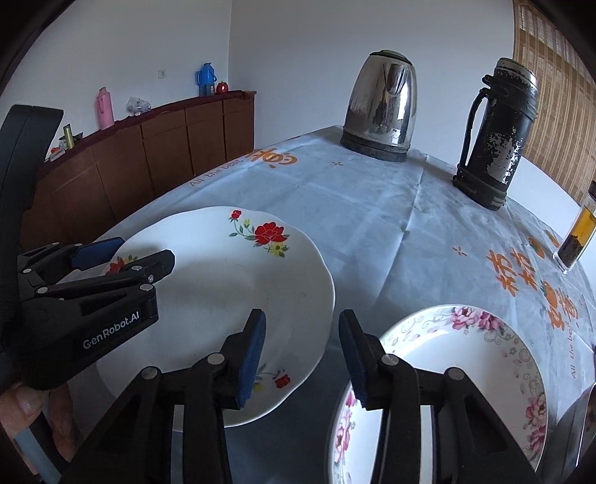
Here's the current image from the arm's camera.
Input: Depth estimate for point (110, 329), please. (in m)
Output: Roughly 0.066m.
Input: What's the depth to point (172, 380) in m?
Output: It's 0.061m away.
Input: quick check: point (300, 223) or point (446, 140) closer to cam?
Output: It looks like point (300, 223) is nearer.
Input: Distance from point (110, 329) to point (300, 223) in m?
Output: They're about 0.198m apart.
